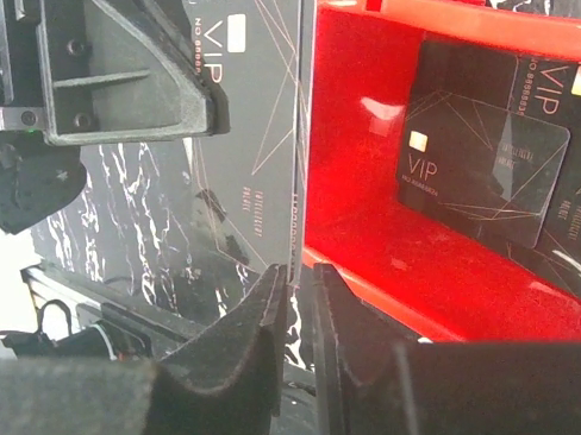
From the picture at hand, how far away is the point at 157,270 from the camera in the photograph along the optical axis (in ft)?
1.725

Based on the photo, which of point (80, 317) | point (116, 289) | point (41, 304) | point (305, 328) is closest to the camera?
point (305, 328)

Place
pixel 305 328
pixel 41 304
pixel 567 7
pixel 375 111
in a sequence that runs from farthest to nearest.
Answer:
pixel 41 304
pixel 305 328
pixel 375 111
pixel 567 7

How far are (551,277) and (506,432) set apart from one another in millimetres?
213

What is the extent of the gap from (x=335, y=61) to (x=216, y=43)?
0.196 ft

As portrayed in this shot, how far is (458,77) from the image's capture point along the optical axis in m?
0.232

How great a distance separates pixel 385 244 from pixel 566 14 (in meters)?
0.122

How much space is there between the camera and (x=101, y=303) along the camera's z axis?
665mm

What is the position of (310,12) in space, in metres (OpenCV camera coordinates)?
(0.005, -0.057, 0.141)

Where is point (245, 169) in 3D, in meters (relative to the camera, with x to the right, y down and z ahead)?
(-0.015, -0.016, 0.174)

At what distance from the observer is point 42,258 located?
2.644ft

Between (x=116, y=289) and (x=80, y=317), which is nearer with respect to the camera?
(x=116, y=289)

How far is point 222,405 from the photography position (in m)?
0.065

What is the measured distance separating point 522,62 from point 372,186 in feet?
0.300

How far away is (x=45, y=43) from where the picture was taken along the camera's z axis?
202mm

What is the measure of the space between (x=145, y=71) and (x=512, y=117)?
5.91 inches

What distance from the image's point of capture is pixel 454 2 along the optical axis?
0.514 feet

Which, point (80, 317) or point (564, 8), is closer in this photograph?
point (564, 8)

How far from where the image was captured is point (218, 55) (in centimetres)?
17.0

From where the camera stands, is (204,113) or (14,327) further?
(14,327)

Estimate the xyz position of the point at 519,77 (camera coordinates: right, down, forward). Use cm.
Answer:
(9.5, -5.8, 20.9)

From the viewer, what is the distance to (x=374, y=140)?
9.88 inches

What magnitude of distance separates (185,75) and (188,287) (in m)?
0.339
